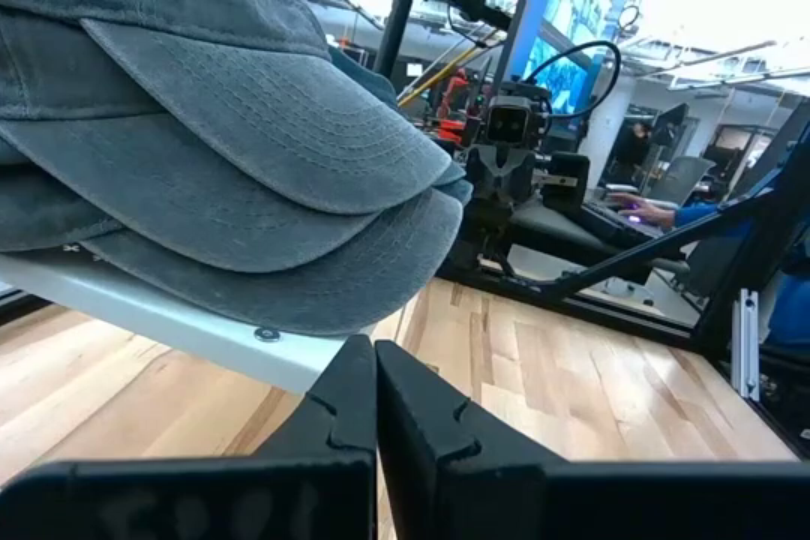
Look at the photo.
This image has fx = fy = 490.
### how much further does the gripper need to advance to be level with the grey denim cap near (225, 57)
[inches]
4.1 inches

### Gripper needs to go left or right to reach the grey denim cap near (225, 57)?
Left

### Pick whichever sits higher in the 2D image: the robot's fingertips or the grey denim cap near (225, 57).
The grey denim cap near (225, 57)

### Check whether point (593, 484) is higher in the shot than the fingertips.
No

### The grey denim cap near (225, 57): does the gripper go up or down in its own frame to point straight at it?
Up

